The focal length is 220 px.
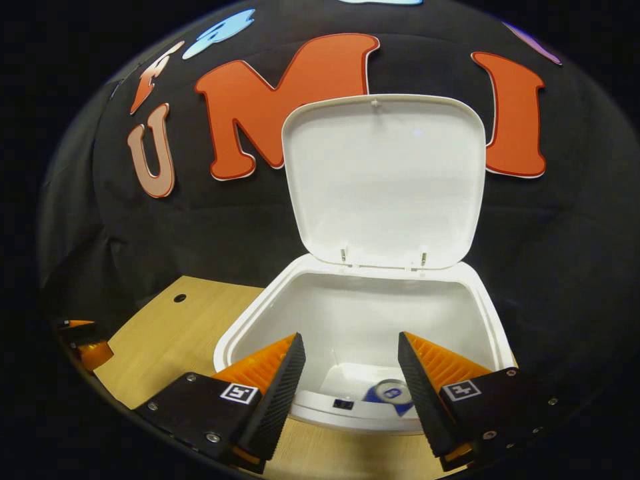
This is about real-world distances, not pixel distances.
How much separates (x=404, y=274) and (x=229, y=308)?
0.49 m

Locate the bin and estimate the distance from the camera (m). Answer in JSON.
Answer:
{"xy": [362, 313], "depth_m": 0.256}

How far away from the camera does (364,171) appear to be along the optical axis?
0.18 meters

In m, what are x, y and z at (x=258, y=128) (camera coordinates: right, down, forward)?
(-0.108, -0.209, 0.298)

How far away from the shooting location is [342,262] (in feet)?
0.77

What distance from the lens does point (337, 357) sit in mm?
324

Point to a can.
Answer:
(391,393)

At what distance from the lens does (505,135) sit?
200 millimetres

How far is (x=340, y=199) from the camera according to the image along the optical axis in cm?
19.9

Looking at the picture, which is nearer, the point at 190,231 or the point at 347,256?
the point at 347,256

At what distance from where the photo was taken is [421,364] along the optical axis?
8.7cm

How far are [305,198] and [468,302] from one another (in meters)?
0.20

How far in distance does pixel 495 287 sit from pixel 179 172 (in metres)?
0.85

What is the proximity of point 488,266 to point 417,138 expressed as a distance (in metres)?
0.41

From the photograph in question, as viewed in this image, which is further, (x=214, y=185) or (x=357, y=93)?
(x=214, y=185)

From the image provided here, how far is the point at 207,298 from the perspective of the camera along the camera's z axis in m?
0.57

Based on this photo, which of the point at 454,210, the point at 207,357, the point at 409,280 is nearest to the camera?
the point at 454,210

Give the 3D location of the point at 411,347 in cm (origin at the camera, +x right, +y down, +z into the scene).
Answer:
(5.6, 7.8, 11.0)

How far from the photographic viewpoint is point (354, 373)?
0.30m
